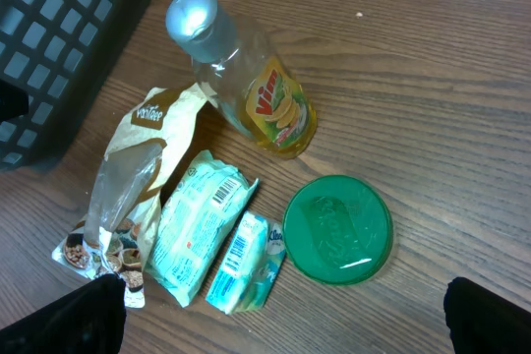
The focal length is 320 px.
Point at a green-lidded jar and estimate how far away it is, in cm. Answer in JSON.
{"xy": [338, 235], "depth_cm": 18.8}
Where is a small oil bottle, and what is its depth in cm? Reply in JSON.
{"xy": [249, 85], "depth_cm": 20.2}
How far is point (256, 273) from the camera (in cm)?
24.6
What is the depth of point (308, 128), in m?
0.289
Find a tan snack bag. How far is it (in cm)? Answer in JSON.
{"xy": [104, 247], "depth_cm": 26.2}
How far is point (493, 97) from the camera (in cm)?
25.8
